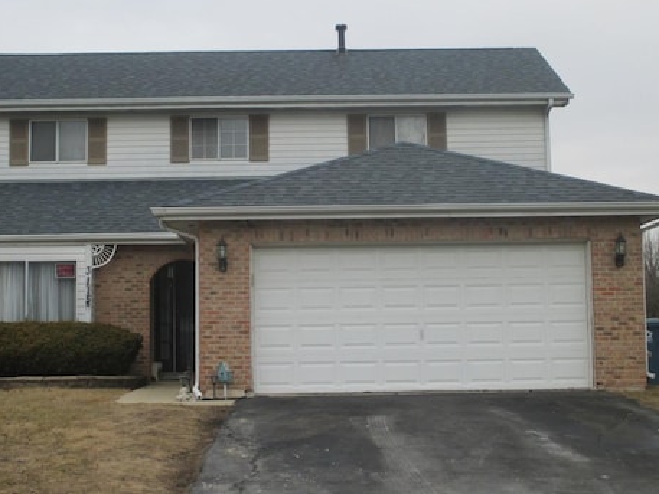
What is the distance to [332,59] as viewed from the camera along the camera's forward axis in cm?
2395

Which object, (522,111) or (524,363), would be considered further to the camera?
(522,111)

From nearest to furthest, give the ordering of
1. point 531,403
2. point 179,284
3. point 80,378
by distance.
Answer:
point 531,403 < point 80,378 < point 179,284

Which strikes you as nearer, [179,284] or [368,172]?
[368,172]

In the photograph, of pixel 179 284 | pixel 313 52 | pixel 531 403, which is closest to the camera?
pixel 531 403

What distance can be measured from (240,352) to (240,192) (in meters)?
2.43

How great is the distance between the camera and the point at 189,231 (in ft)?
50.3

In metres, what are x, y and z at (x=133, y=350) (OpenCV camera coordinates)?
(-3.55, 1.88, 17.79)

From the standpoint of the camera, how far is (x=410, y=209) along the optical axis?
47.6ft

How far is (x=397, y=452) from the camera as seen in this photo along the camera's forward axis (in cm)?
1084

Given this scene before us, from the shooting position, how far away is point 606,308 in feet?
48.7

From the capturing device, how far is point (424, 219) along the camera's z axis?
1475 centimetres

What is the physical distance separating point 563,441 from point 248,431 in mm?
3683

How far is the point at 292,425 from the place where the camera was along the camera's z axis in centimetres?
1221

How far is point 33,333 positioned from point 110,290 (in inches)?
74.3

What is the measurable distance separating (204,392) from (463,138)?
9.64 m

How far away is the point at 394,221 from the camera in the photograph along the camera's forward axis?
14.8 meters

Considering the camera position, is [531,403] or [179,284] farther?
[179,284]

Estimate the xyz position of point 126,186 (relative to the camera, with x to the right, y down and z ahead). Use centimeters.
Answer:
(-428, -128, 2061)

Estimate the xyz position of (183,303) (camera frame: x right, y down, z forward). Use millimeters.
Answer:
(-3010, 1162, 20324)

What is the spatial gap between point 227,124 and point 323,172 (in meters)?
6.12

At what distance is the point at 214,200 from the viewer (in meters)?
14.5

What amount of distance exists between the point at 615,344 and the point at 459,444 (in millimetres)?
4596
